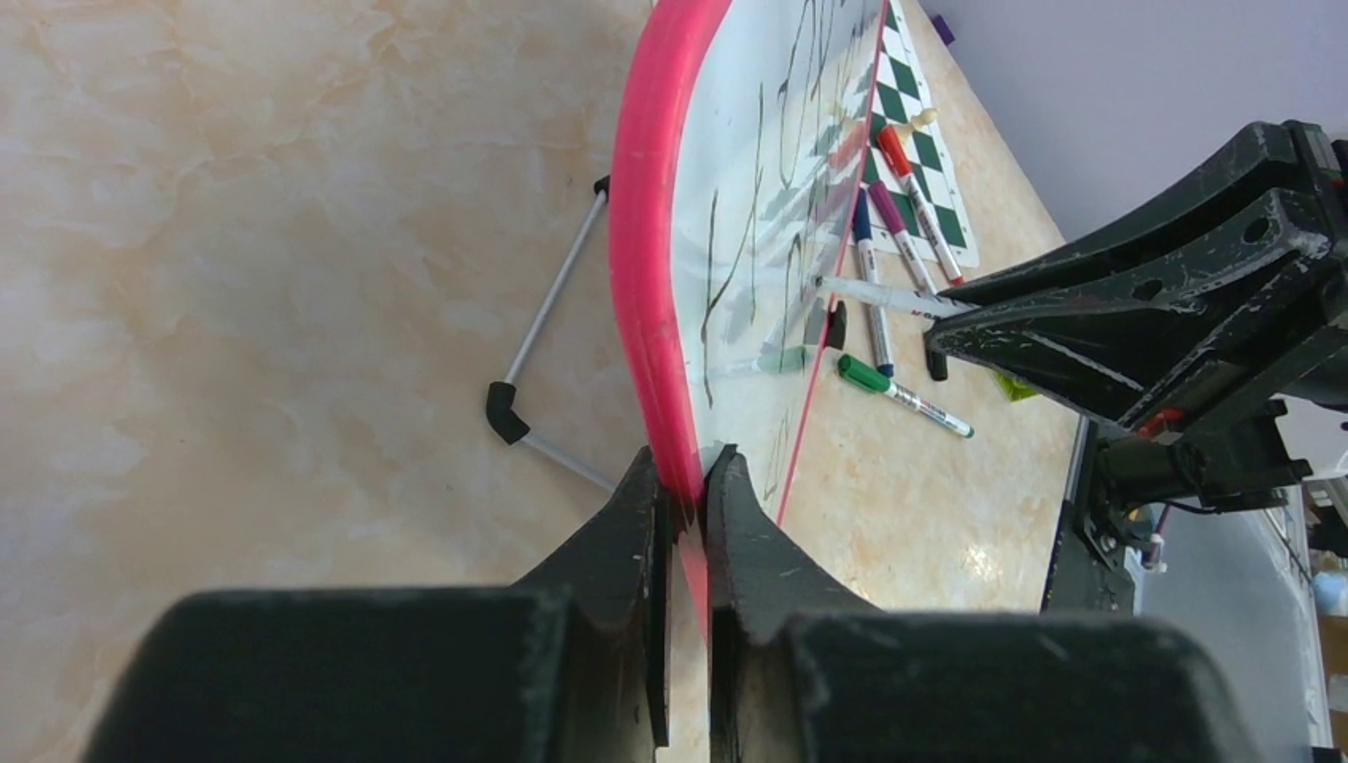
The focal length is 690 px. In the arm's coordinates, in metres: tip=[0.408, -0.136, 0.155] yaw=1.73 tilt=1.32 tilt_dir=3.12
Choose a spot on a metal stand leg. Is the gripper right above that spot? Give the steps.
Metal stand leg: at (507, 425)
Where the gripper would land: (466, 554)
Error right in the image ~ 0.008 m
Error up in the image ~ 0.052 m
Image right, in the arm's axes = (cos(yaw), sin(yaw)) = (cos(1.73), sin(1.73)) = (-0.159, 0.987)
Image up, in the arm's axes = (-sin(yaw), cos(yaw)) = (-0.987, -0.159)
Move = error right * image right + error up * image up = 0.008 * (-0.159, 0.987) + 0.052 * (-0.987, -0.159) = (-0.053, 0.000) m
New position = tip + move = (0.408, -0.136) + (-0.053, 0.000) = (0.355, -0.136) m
Length of the move = sqrt((-0.053)**2 + 0.000**2) = 0.053 m
Lined up (within 0.02 m)? 0.053 >= 0.02, so no
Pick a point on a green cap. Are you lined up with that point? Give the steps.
Green cap: at (854, 369)
Where the gripper would land: (466, 554)
Error right in the image ~ 0.229 m
Error up in the image ~ 0.135 m
Image right, in the arm's axes = (cos(yaw), sin(yaw)) = (cos(1.73), sin(1.73)) = (-0.159, 0.987)
Image up, in the arm's axes = (-sin(yaw), cos(yaw)) = (-0.987, -0.159)
Move = error right * image right + error up * image up = 0.229 * (-0.159, 0.987) + 0.135 * (-0.987, -0.159) = (-0.170, 0.205) m
New position = tip + move = (0.408, -0.136) + (-0.170, 0.205) = (0.238, 0.069) m
Length of the move = sqrt((-0.170)**2 + 0.205**2) = 0.266 m
Lined up (within 0.02 m)? 0.266 >= 0.02, so no
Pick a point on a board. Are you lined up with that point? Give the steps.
Board: at (741, 142)
Where the gripper would land: (466, 554)
Error right in the image ~ -0.021 m (measured in the arm's xy plane; from this camera angle, the point appears right of the landing spot)
Error up in the image ~ 0.047 m
Image right, in the arm's axes = (cos(yaw), sin(yaw)) = (cos(1.73), sin(1.73)) = (-0.159, 0.987)
Image up, in the arm's axes = (-sin(yaw), cos(yaw)) = (-0.987, -0.159)
Move = error right * image right + error up * image up = -0.021 * (-0.159, 0.987) + 0.047 * (-0.987, -0.159) = (-0.043, -0.028) m
New position = tip + move = (0.408, -0.136) + (-0.043, -0.028) = (0.365, -0.164) m
Length of the move = sqrt((-0.043)**2 + (-0.028)**2) = 0.051 m
Lined up (within 0.02 m)? 0.051 >= 0.02, so no
